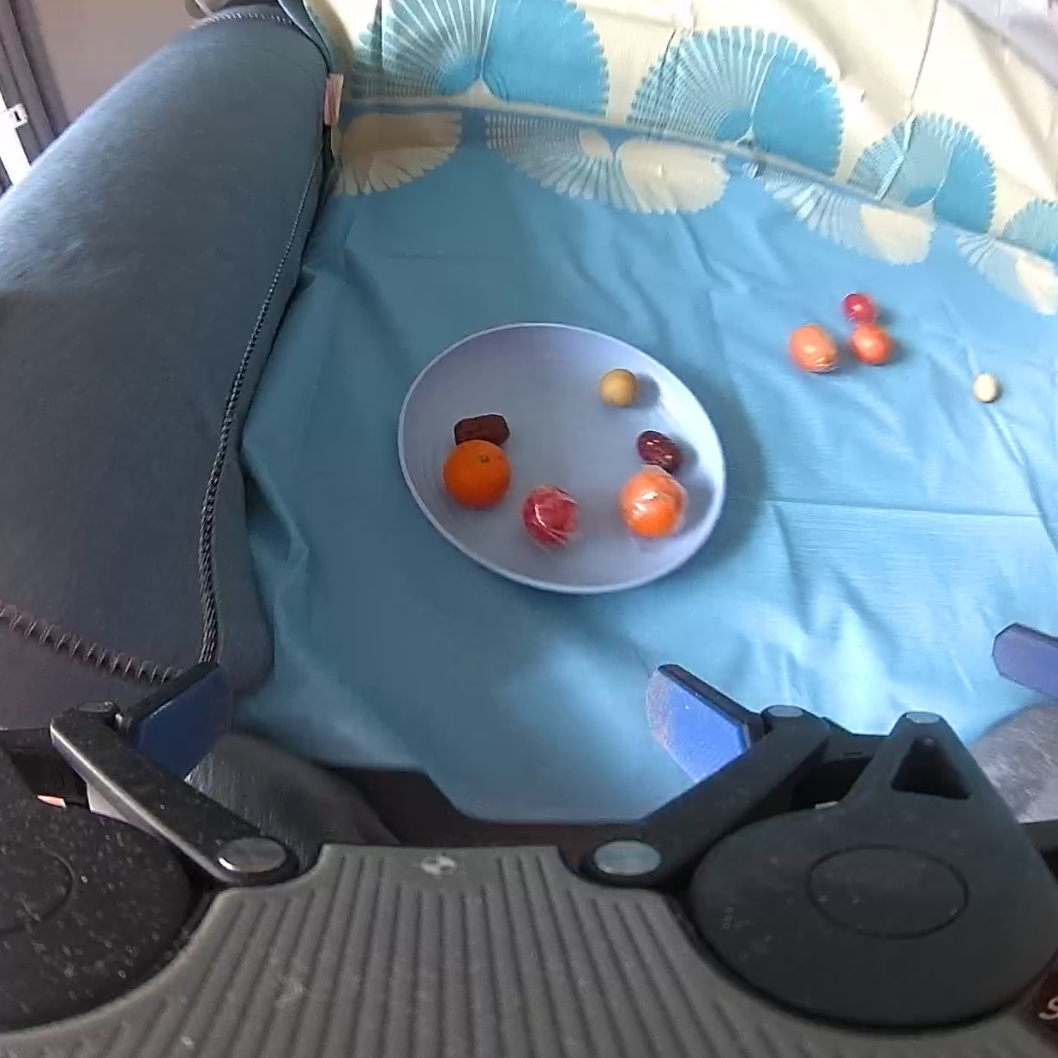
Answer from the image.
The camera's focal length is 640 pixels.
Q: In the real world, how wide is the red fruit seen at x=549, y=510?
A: 3.3 centimeters
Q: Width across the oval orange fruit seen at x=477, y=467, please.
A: 3.8 centimeters
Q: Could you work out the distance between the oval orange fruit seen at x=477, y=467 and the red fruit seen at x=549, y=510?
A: 4.6 centimeters
